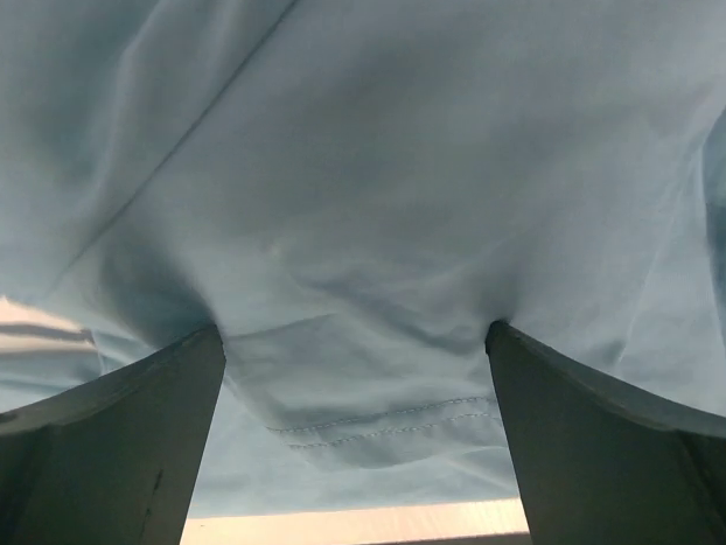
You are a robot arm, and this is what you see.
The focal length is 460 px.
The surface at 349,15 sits 9.2cm from the camera.
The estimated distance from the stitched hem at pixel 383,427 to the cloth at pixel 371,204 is 9.6cm.
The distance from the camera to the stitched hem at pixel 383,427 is 17.4cm.
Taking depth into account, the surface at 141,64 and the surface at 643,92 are 10.9cm apart.
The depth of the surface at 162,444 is 10.2cm.
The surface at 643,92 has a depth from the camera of 9.9cm.
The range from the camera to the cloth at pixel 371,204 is 11.7cm.
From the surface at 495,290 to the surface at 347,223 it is 4.9cm.
